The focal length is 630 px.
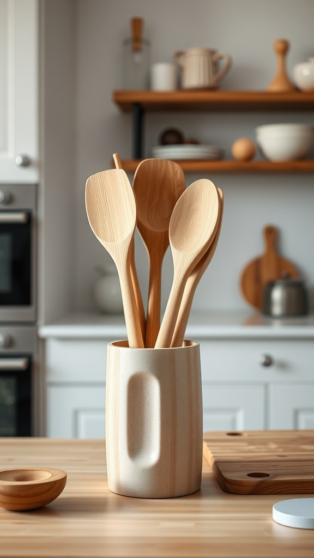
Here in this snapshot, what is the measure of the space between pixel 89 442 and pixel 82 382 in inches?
42.9

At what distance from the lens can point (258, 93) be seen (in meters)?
2.34

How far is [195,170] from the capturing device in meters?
2.36

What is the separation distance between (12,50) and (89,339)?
0.95 meters

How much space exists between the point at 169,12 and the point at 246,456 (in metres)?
2.22

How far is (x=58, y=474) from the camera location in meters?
0.66

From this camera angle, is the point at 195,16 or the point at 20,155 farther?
the point at 195,16

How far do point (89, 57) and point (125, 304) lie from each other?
2145mm

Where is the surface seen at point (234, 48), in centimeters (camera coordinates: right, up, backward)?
(32, 95, -260)

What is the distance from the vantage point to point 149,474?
26.5 inches

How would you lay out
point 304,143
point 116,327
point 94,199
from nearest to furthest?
point 94,199, point 116,327, point 304,143

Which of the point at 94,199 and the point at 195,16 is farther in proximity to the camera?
the point at 195,16

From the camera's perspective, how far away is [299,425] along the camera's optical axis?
2.02m

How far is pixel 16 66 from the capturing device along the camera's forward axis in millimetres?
2008

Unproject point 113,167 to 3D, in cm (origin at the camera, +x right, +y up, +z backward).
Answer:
(-16, 42, -238)

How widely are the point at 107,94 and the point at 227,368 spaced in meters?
1.29

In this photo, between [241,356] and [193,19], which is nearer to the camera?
[241,356]

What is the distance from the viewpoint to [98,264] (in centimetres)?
266

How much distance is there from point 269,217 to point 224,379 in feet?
2.91

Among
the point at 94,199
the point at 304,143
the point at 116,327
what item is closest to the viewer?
the point at 94,199

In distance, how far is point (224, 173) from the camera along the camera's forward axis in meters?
2.61

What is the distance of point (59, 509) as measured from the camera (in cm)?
64

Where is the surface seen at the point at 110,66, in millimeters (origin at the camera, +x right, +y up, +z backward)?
(-190, 880, -2617)
